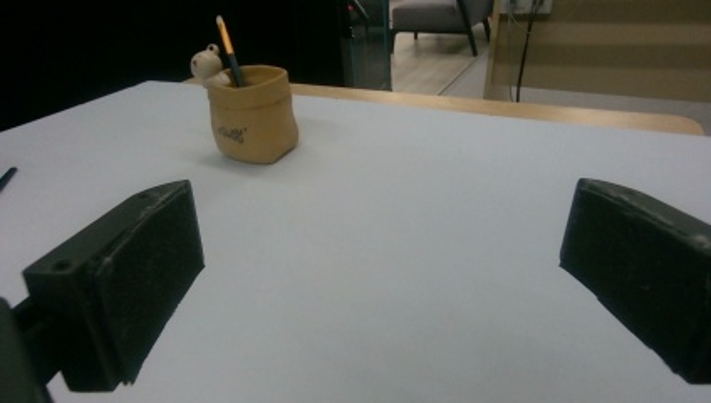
Prompt: Teleop here, how wide is the tan cup so I can set the jaws, in cm?
Response: 7.7 centimeters

Prompt: Let me know the depth of the tan cup. (in cm)
Response: 33.5 centimeters

